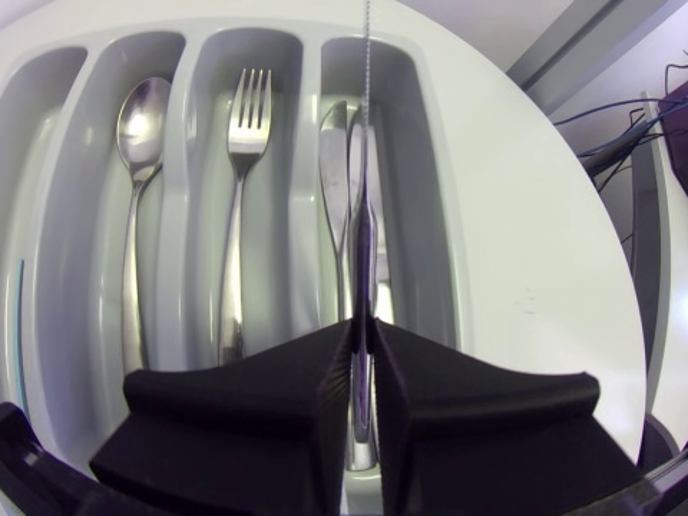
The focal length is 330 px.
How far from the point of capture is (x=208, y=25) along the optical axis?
5.30 inches

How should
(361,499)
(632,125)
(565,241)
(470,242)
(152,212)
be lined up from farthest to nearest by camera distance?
(632,125)
(565,241)
(470,242)
(152,212)
(361,499)

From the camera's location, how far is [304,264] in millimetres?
152

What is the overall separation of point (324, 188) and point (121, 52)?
0.504 ft

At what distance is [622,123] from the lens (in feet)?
1.920

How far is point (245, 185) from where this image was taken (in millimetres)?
174

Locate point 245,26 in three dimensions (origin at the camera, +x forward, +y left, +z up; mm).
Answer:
(140, 57, 125)

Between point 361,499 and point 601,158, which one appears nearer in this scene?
point 361,499

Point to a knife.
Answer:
(361,215)

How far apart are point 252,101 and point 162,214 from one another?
8.7 centimetres

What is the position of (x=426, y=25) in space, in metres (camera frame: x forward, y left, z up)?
(0.264, -0.081, 0.239)

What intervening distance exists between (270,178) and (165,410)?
6.04 inches

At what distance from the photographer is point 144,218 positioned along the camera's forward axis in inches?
6.20

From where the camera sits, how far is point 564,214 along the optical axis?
0.240 m

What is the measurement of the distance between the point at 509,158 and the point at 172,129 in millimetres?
247

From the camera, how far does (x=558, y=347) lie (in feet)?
0.672

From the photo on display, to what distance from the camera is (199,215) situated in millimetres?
163

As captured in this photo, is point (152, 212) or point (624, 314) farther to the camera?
point (624, 314)
